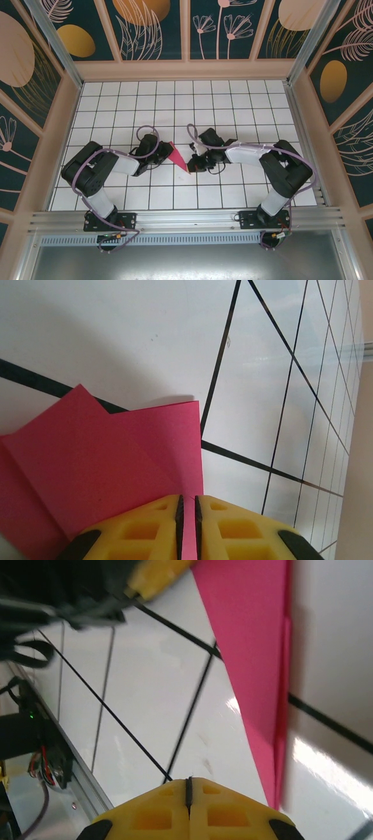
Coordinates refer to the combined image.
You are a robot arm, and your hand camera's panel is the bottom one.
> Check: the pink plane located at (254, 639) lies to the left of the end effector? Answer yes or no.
No
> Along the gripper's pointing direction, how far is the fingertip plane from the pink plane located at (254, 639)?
5.2 cm
